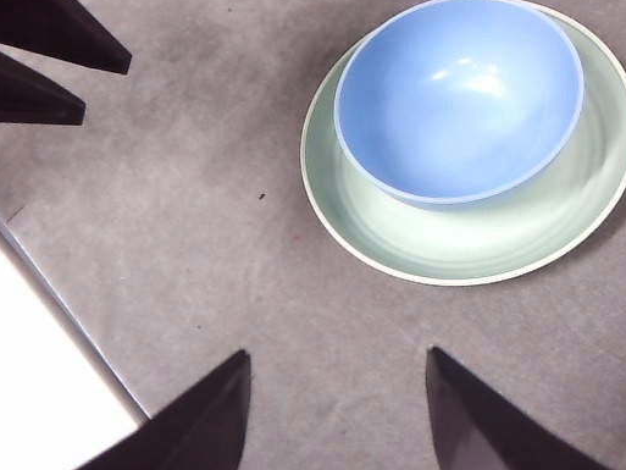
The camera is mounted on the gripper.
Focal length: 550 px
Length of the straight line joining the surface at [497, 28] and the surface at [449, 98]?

roughly 2.0 in

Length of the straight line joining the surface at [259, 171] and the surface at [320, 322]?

roughly 4.8 in

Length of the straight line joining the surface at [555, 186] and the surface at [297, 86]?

roughly 7.9 in

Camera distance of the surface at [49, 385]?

Maybe 15.0 in.

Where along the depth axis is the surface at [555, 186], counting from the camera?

It's 12.5 in away.

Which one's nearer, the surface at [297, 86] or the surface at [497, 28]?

The closer one is the surface at [497, 28].

